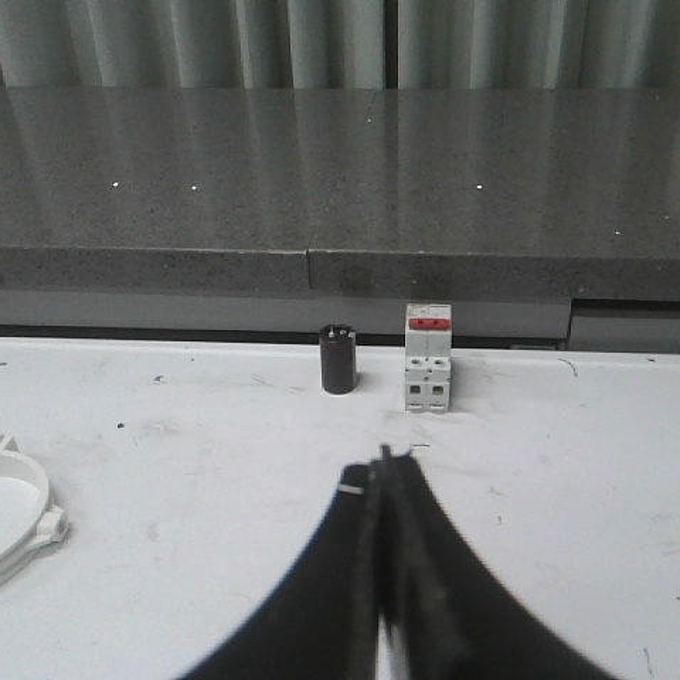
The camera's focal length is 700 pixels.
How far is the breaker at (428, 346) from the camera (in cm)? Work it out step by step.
True size ≈ 8.3 cm
Endpoints: (428, 305), (428, 411)
Apparent size = 411 − 305 = 106 px
Distance from the camera = focal length × true size / apparent size = 700 × 8.3 / 106 = 54.8 cm
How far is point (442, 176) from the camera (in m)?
0.740
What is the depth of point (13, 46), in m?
1.164
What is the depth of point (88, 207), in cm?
68.3
